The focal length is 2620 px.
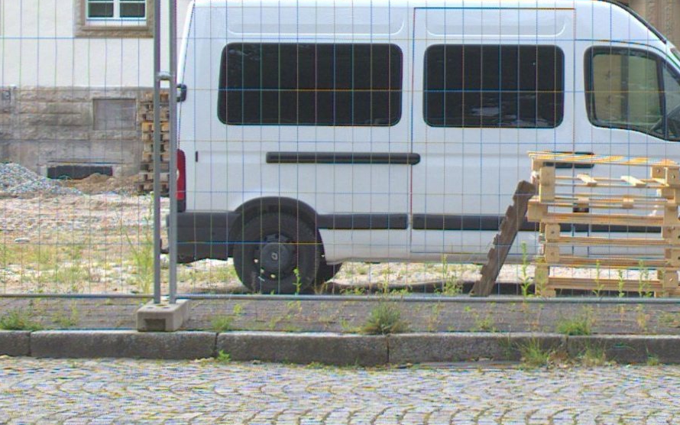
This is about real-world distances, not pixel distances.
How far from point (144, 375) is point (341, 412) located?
210 cm

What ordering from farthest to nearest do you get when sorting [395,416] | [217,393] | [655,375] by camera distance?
1. [655,375]
2. [217,393]
3. [395,416]

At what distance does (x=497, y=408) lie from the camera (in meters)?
12.2

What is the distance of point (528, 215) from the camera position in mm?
20598

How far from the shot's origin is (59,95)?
49994 mm

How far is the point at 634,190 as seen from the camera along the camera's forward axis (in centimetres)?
1733

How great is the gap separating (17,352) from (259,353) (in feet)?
4.55

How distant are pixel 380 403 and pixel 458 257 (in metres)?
8.46

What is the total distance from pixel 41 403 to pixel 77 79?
38.0 metres

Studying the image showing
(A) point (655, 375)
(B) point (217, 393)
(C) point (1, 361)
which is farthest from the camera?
(C) point (1, 361)

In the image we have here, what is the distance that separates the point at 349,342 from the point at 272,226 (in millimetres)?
6086

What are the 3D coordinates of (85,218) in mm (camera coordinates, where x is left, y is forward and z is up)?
(3230, 33419, -73)

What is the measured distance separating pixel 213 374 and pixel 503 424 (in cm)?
286

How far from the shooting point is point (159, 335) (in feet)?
49.4

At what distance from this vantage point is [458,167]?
20675 mm

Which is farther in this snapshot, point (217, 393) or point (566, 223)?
point (566, 223)

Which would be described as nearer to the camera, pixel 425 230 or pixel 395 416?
pixel 395 416

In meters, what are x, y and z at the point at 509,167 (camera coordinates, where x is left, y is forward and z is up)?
(-1.34, 20.64, 0.35)

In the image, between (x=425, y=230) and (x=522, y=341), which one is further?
(x=425, y=230)

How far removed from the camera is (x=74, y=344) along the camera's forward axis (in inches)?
594

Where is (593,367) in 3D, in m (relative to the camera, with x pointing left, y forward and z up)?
(-1.42, 14.67, -0.86)

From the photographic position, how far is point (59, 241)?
28998 millimetres

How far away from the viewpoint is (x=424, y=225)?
20722mm
